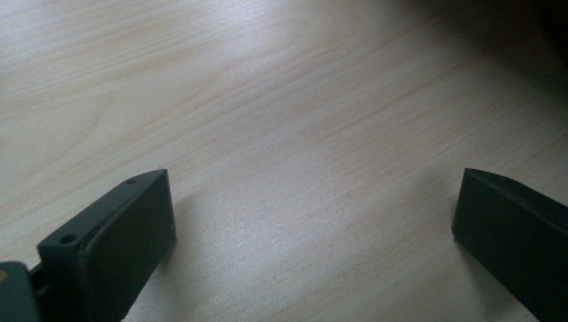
1. What is the distance between the camera and the pale wooden table at <268, 101>?
About 14 cm.
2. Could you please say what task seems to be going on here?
No clear task can be made out, as the open gripper is just over a bare patch of surface.
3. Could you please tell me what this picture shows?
It shows a pale wood-grain surface seen from close up, with the two dark fingers of a gripper at the lower left and right.
4. Camera-to-pixel <531, 224> range?
About 7 cm.
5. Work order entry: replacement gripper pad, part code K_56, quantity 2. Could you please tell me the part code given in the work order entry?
The part code is K_56.
6. How far does the camera sit from pixel <500, 138>?
About 13 cm.
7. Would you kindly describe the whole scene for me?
A light, wood-grain surface fills most of the view, and no distinct object lies between the gripper's two dark fingers. The fingers reach in from the lower corners, and there is a dark, blurry area at the upper right.
8. From pixel <32, 124>, how far is the pale wooden table at <268, 101>?
About 11 cm.
